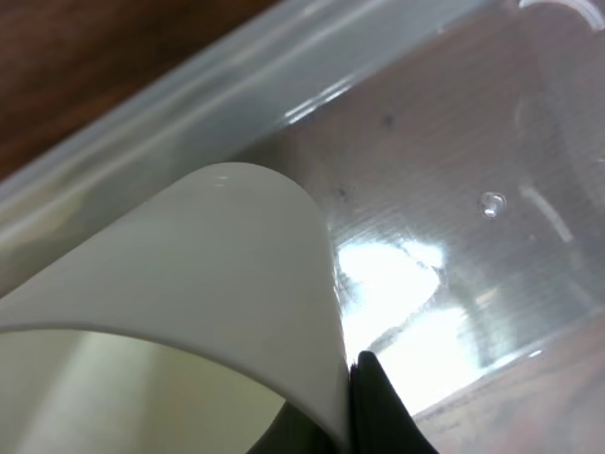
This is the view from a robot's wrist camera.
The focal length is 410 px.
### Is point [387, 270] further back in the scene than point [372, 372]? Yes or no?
Yes.

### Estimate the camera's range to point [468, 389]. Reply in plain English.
That's 20.6 cm.

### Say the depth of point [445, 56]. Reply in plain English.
Estimated at 16.9 cm.

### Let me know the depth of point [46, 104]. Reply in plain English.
That's 18.2 cm.

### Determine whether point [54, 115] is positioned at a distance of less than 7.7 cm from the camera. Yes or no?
No.

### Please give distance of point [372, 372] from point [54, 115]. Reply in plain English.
About 17.6 cm, straight-line.

